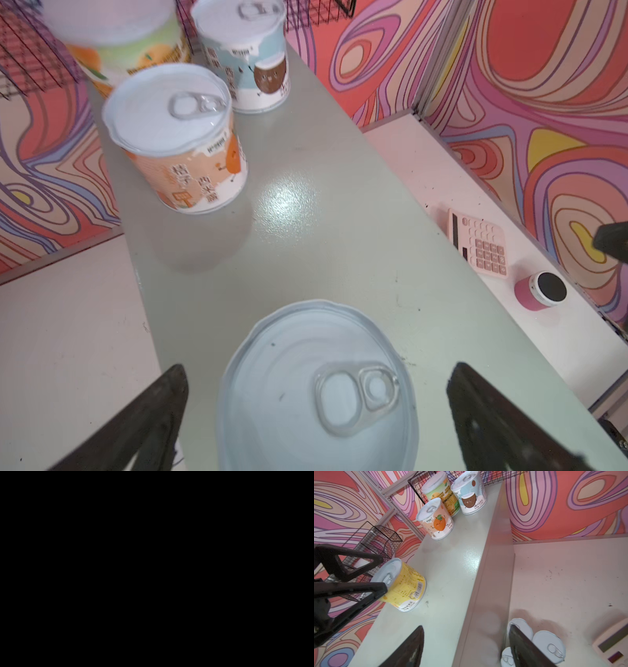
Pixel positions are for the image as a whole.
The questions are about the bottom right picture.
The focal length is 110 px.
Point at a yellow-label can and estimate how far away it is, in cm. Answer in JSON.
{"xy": [405, 586], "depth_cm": 18.5}
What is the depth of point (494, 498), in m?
0.272
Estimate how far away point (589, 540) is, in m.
0.457
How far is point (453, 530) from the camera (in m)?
0.286
